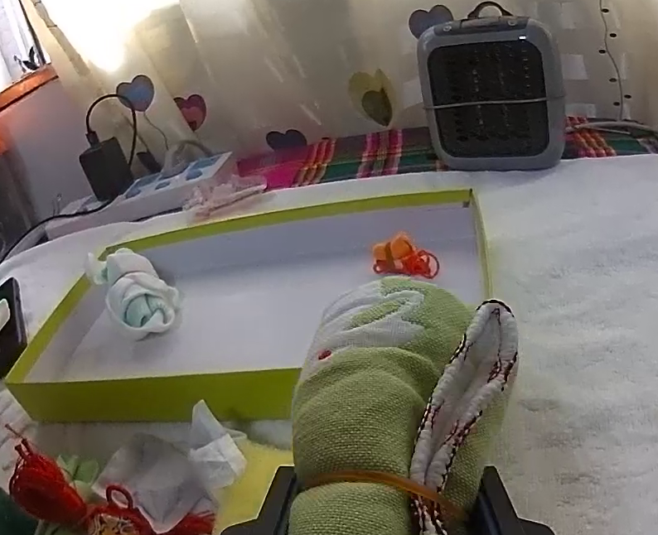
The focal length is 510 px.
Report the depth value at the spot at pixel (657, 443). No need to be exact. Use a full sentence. From the lens, the spot at pixel (657, 443) is about 6 in away.
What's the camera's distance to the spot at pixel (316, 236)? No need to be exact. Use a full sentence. The camera sees the spot at pixel (316, 236) at a depth of 13 in.
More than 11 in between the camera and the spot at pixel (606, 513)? No
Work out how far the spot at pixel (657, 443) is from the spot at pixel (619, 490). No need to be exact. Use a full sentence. The vector from the spot at pixel (657, 443) to the spot at pixel (619, 490) has a length of 1 in.
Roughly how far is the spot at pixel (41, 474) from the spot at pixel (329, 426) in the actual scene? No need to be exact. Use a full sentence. Going straight from the spot at pixel (41, 474) to the spot at pixel (329, 426) covers 6 in.
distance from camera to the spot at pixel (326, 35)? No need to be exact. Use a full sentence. The photo places the spot at pixel (326, 35) at a depth of 21 in.
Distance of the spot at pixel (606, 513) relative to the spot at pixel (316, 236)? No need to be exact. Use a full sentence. From the spot at pixel (316, 236) to the spot at pixel (606, 513) it is 10 in.
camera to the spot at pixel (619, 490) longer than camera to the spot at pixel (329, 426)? Yes
